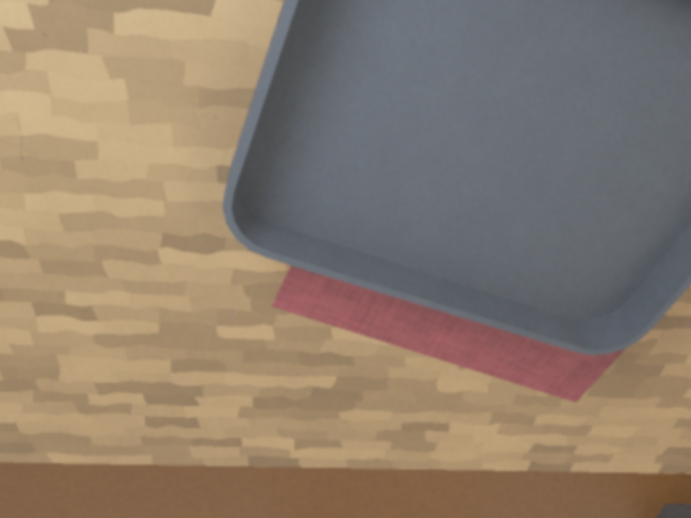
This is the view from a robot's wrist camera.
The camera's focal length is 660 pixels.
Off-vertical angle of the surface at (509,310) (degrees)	0
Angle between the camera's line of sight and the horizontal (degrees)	55
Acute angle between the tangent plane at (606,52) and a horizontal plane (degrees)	0
